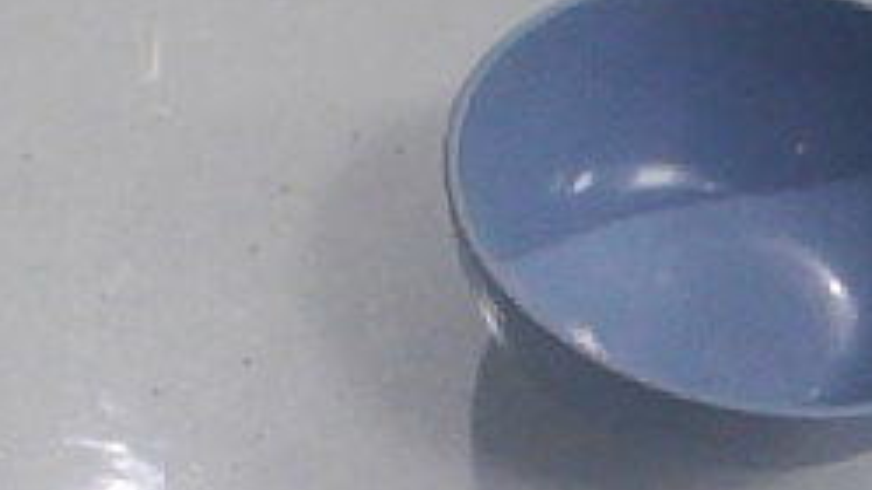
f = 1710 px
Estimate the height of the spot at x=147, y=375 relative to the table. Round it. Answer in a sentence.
It's 0 cm up.
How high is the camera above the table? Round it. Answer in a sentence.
The camera is at 34 cm.
